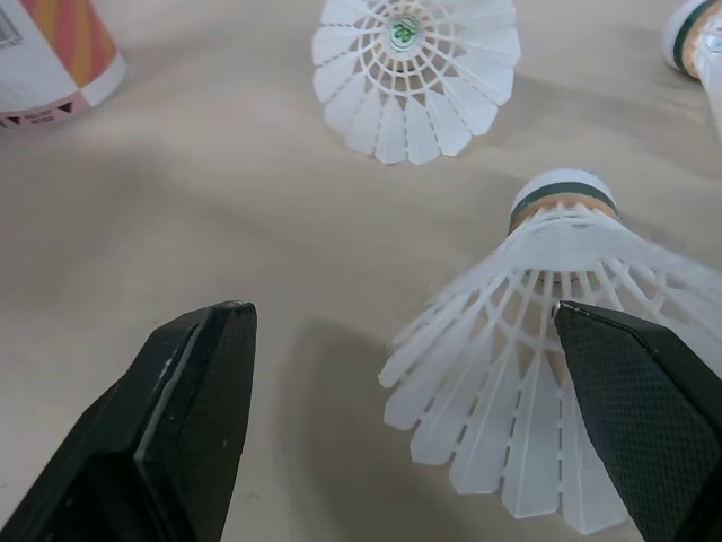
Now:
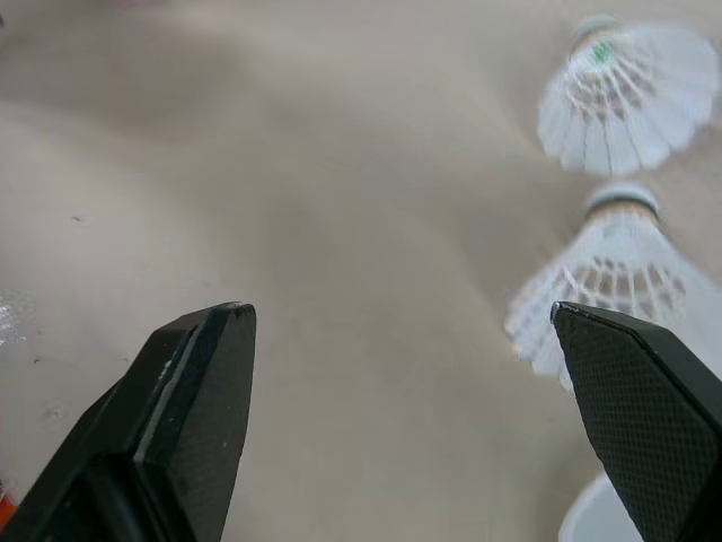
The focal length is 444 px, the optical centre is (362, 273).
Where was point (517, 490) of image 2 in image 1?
out of view
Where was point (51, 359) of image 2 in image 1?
out of view
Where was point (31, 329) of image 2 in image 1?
out of view
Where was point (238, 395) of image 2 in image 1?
on the gripper
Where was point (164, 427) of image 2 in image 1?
on the gripper
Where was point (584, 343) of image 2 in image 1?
on the gripper
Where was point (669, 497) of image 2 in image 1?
on the gripper
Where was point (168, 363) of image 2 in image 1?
on the gripper
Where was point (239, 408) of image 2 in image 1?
on the gripper
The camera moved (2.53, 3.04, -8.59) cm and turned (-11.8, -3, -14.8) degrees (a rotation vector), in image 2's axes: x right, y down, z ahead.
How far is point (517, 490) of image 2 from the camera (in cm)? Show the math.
Match in image 1: out of view, so can't triangulate
Depth by eye ~ 13.4 cm
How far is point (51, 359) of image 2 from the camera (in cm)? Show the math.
Match in image 1: out of view, so can't triangulate
Depth by eye ~ 16.3 cm
